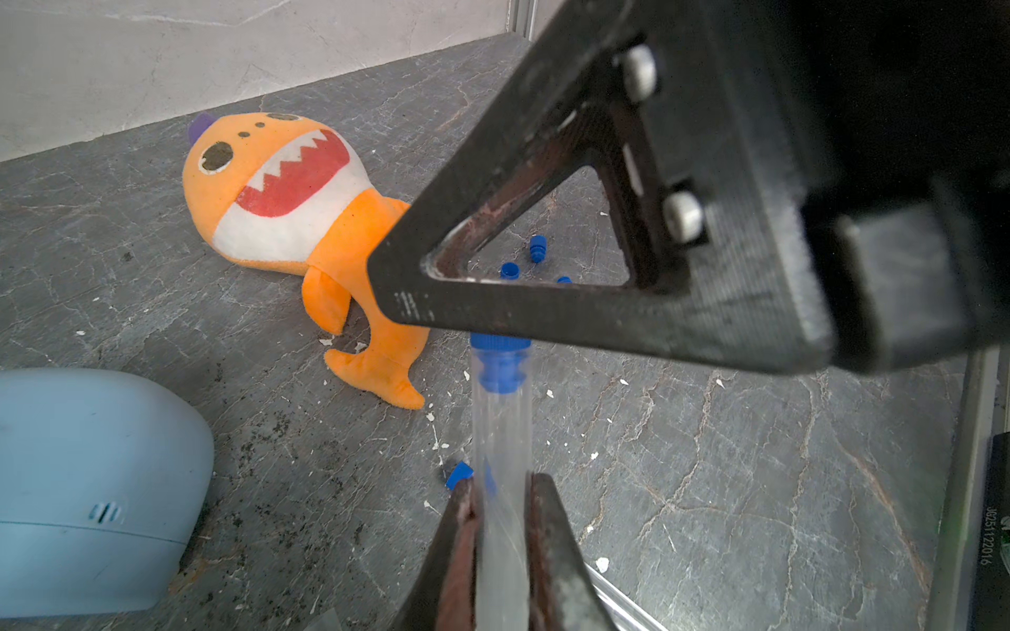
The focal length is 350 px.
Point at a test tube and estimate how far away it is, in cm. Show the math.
Position in the image: (500, 356)
Edge pixels: (476, 482), (528, 482)
Size in pixels = 528 - 476 = 52 px
Actual size ≈ 1.3 cm
Distance from the camera = focal length · actual size / size in pixels = 350 · 1.3 / 52 = 8.8 cm
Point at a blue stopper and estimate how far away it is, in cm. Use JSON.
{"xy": [542, 255], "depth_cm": 32.1}
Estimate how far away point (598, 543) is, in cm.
21.0
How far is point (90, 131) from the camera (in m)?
0.354
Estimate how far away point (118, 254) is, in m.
0.277
